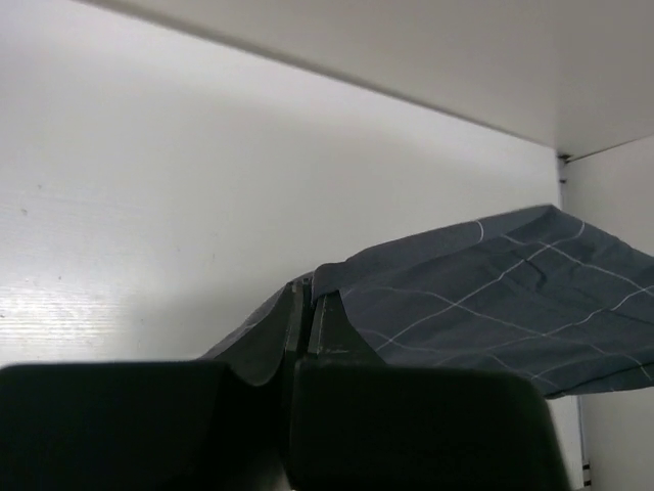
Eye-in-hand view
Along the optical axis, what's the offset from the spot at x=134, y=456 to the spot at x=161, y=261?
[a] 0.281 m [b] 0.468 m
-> b
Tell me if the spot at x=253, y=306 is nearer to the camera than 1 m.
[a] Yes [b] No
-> a
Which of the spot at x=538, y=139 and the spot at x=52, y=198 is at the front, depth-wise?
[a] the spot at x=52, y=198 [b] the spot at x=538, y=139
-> a
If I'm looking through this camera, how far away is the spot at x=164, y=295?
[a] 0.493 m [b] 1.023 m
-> a
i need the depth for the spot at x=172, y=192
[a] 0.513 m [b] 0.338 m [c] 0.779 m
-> a
